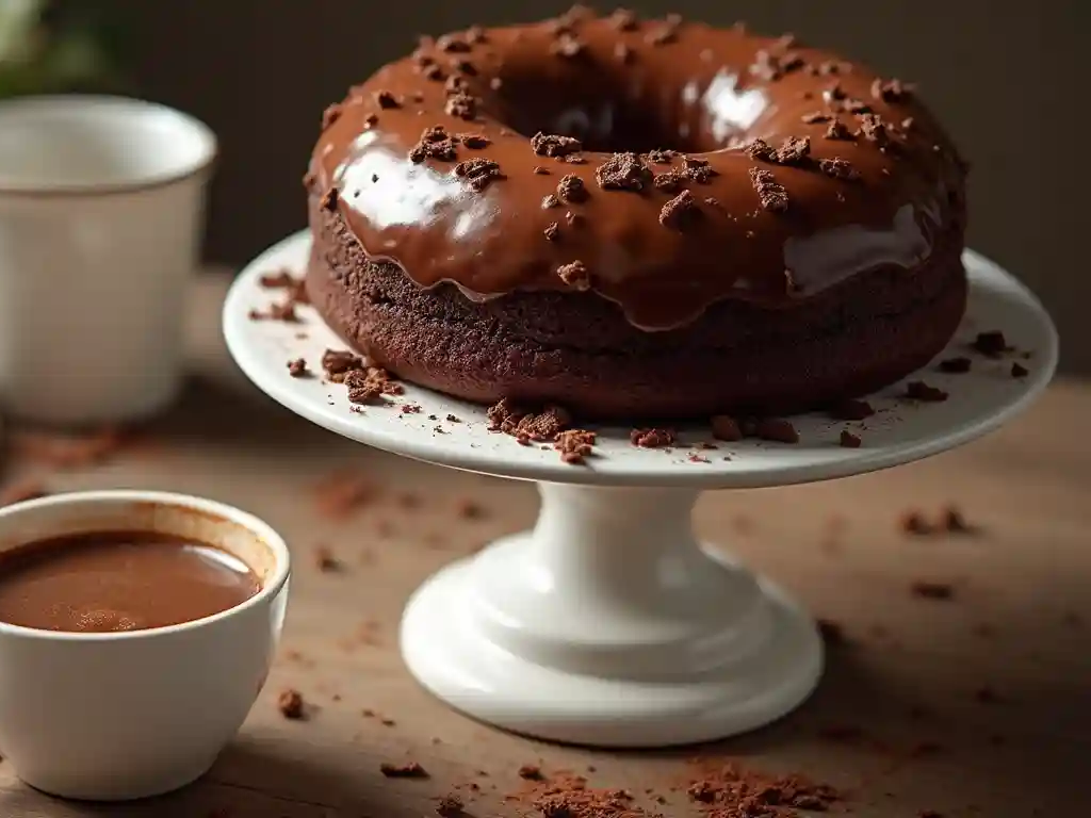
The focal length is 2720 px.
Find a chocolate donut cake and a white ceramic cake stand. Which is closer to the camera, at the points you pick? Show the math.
Chocolate donut cake: at (639, 221), depth ≈ 71.2 cm
White ceramic cake stand: at (628, 537), depth ≈ 79.4 cm
Depths: 71.2 < 79.4
Answer: chocolate donut cake
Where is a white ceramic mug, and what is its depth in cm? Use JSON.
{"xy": [88, 676], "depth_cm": 70.0}
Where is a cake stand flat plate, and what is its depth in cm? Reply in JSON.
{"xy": [615, 447], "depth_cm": 71.5}
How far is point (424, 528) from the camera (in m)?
0.91
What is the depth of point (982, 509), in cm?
92.7
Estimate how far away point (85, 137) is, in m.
1.02
